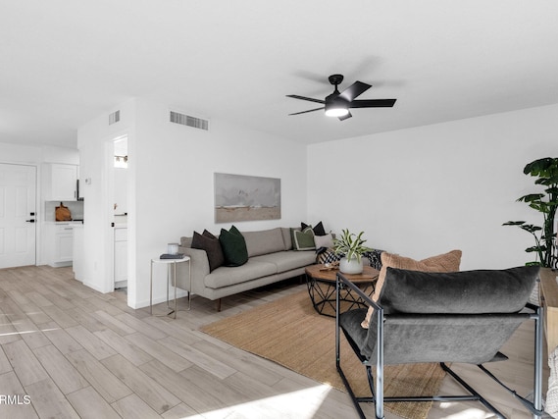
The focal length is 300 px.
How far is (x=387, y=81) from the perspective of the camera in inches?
131

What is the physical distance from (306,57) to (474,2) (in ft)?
4.16

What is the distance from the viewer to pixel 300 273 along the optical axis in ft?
15.6

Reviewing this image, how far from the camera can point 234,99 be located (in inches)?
152

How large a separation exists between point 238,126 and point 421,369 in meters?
4.17

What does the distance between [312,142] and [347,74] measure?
3.40 metres

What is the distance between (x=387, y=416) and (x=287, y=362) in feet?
2.78

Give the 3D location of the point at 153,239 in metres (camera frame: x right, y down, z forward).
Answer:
(-1.63, 0.39, 3.90)

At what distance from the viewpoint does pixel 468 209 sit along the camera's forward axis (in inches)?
187

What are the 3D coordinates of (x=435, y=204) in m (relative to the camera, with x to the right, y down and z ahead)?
(2.58, -0.08, 5.06)

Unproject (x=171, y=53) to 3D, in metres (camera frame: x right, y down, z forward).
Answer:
(-0.95, -1.37, 2.66)

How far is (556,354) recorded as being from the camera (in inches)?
65.1

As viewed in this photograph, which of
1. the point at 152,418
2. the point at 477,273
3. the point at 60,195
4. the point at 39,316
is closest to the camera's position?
the point at 477,273

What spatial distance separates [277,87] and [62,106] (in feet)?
9.55

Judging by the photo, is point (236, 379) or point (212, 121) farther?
point (212, 121)

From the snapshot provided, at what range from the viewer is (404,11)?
2.12m

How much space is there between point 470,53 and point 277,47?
172 centimetres

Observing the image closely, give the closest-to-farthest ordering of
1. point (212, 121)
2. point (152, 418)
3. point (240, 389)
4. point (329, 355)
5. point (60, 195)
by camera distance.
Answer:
point (152, 418) → point (240, 389) → point (329, 355) → point (212, 121) → point (60, 195)

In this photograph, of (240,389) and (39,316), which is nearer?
(240,389)

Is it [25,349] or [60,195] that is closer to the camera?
[25,349]

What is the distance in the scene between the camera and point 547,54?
9.06 feet

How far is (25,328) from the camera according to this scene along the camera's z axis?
3.06m

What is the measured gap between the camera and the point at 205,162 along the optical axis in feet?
15.0
